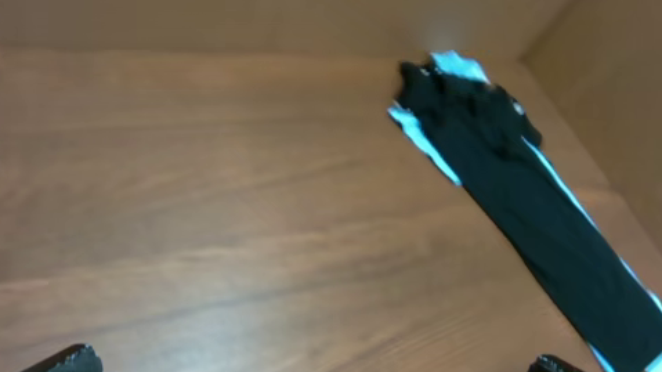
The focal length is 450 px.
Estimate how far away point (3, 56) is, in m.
0.627
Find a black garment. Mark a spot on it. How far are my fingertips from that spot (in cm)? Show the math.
Where the fingertips would meet: at (310, 370), depth ≈ 9.5 cm
Black garment: at (474, 127), depth ≈ 85.7 cm
Ahead = object depth - fingertip depth = 85.7 - 9.5 = 76.2 cm
Right of the fingertips ≈ 30.7 cm
Down from the fingertips ≈ -19.4 cm
Straight-line distance = √(ahead² + right² + down²) = √(76.2² + 30.7² + (-19.4)²) = 84.4 cm
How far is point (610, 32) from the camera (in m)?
0.929
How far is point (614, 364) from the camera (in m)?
0.709
